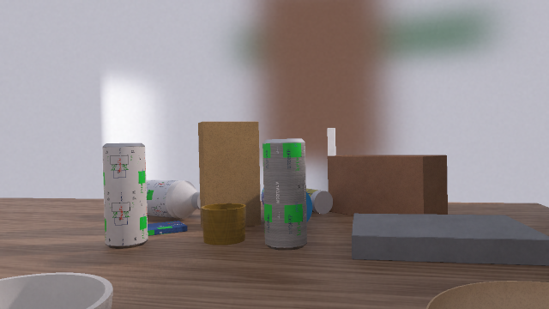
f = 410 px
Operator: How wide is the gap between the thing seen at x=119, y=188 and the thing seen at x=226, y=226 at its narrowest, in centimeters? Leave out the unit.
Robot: 7.2
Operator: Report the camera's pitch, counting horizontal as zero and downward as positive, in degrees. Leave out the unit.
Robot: 1
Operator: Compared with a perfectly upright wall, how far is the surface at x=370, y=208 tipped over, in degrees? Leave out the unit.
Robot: 0
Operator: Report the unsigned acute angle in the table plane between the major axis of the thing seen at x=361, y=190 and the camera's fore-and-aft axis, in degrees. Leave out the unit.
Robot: 37
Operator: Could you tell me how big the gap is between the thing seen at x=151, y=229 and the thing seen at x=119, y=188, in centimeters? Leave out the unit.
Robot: 1.9
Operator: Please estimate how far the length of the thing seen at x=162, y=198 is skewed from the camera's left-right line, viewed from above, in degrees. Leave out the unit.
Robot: 30
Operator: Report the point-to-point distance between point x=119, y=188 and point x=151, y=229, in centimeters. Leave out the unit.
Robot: 10.6
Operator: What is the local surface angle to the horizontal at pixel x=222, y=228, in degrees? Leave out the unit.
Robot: 87
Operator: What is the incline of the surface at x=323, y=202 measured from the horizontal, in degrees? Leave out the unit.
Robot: 90
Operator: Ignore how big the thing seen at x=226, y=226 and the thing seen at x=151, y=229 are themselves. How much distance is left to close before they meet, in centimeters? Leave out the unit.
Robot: 6.2
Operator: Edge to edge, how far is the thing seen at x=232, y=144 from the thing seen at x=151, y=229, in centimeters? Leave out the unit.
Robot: 2.5
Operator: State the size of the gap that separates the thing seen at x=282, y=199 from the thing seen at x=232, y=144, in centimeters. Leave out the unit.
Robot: 11.4
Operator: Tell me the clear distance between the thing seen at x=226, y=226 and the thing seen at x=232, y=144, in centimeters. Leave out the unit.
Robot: 4.2
